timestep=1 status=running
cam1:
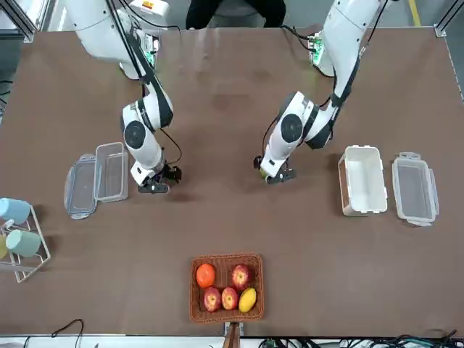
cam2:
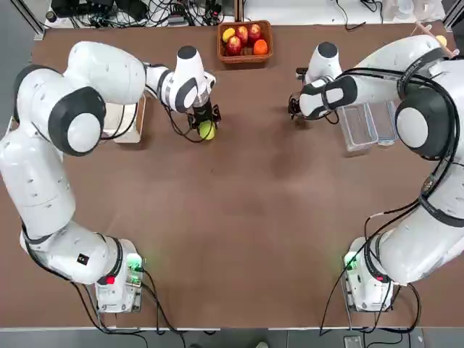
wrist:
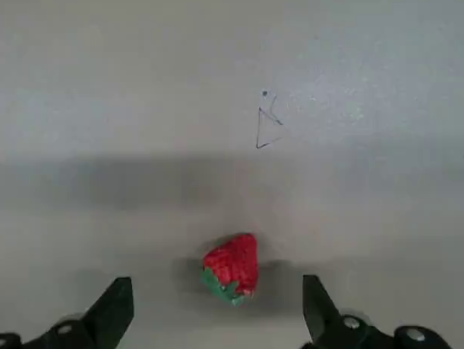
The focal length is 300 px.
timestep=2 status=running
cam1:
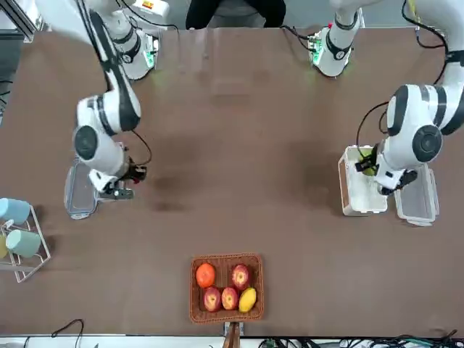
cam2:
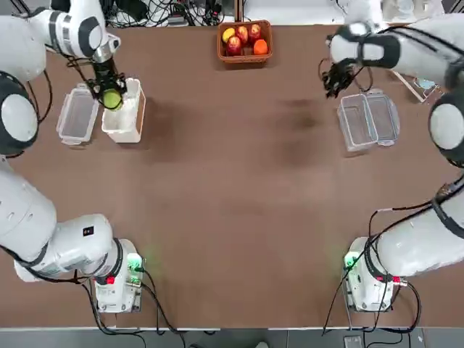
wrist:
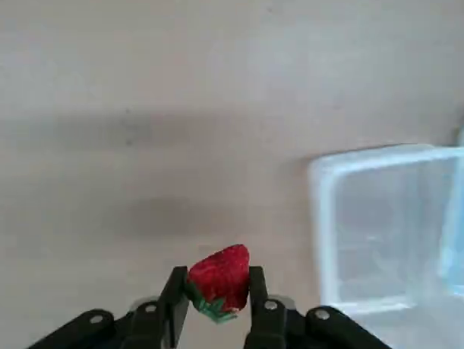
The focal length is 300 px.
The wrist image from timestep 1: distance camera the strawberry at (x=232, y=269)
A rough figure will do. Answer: 152 millimetres or so.
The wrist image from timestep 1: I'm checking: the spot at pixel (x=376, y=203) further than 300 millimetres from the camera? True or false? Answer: False
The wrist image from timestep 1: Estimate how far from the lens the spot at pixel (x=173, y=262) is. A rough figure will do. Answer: Somewhere near 176 millimetres.
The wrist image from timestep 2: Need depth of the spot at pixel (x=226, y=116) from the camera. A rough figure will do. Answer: The spot at pixel (x=226, y=116) sits about 272 millimetres away.
